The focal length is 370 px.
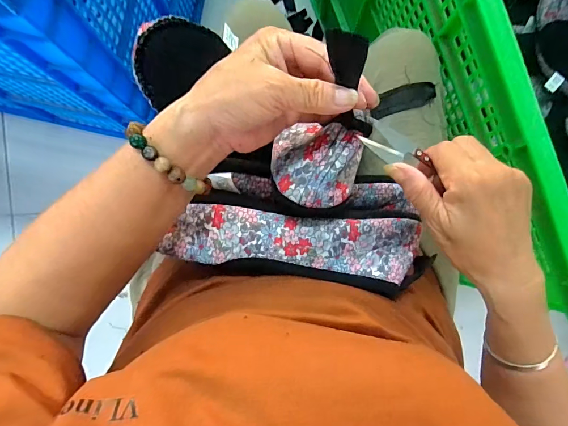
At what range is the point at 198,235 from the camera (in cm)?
32.4

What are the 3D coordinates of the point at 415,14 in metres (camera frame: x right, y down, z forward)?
(0.175, -0.259, 0.492)

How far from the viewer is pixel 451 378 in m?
0.212

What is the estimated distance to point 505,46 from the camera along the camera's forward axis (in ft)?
1.145

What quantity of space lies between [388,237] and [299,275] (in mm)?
85

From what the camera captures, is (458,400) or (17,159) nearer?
(458,400)

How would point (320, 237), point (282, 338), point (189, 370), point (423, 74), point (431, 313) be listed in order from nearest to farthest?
point (189, 370) → point (282, 338) → point (320, 237) → point (431, 313) → point (423, 74)

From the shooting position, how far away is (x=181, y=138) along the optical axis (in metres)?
0.254

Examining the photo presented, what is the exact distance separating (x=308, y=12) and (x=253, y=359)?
2.929 feet

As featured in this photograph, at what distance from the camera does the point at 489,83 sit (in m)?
0.378

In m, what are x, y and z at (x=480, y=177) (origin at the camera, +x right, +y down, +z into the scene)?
(0.129, -0.023, 0.231)

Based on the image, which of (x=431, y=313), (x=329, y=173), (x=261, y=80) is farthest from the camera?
(x=431, y=313)

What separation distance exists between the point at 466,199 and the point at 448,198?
0.013 metres

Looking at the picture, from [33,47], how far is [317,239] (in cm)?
38.1

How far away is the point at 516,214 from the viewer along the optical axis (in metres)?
0.238

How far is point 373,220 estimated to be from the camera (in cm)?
31.2

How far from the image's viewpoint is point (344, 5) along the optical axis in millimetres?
704

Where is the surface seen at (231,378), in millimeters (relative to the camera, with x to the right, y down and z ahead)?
(-26, 86, 193)

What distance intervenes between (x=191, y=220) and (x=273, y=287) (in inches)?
3.51

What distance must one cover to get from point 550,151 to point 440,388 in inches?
10.35

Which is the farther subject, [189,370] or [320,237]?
[320,237]

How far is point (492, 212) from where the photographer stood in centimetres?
23.6

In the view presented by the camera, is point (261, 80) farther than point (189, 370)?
Yes
